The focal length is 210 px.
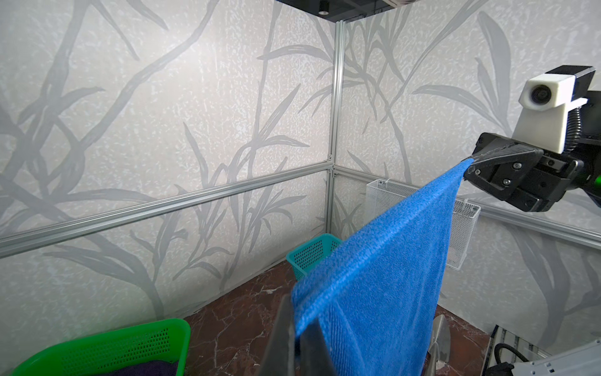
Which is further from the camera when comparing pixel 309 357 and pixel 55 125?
pixel 55 125

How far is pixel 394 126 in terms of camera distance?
0.827 m

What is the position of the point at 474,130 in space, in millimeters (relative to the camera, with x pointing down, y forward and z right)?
(-162, 653, 543)

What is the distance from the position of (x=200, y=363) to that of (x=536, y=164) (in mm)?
822

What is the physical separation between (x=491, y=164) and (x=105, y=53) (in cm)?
74.3

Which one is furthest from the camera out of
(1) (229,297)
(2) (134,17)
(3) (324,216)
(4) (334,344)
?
(3) (324,216)

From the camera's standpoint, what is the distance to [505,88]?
1.918ft

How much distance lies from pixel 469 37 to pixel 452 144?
28.9 centimetres

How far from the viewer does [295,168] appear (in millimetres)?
942

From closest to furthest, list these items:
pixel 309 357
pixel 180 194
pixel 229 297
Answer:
1. pixel 309 357
2. pixel 180 194
3. pixel 229 297

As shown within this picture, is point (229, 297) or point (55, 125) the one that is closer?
point (55, 125)

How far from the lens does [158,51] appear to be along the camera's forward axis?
530 mm

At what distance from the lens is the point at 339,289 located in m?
0.089

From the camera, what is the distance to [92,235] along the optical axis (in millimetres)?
534

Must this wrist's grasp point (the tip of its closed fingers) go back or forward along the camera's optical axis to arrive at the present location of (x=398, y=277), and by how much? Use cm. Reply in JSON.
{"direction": "forward", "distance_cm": 4.1}

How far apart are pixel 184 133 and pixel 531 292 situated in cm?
112.3

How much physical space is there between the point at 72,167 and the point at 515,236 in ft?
3.892

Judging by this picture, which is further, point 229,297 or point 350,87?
point 350,87

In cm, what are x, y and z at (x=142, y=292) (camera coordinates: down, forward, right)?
(30.2, 64.6, -48.2)

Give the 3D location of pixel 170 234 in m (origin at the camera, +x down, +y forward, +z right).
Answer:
(0.138, 0.660, -0.404)

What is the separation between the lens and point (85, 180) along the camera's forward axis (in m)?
0.501

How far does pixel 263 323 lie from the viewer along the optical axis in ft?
2.296

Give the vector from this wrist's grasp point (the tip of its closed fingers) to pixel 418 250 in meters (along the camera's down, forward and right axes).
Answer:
(-0.008, 0.057, 0.086)

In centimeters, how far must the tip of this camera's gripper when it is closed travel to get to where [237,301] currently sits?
79.6

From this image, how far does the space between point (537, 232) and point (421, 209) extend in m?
0.759

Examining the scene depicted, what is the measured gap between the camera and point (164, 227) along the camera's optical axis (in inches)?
25.36

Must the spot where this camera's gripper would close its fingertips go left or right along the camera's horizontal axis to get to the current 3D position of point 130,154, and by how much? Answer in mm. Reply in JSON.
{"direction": "left", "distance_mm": 436}
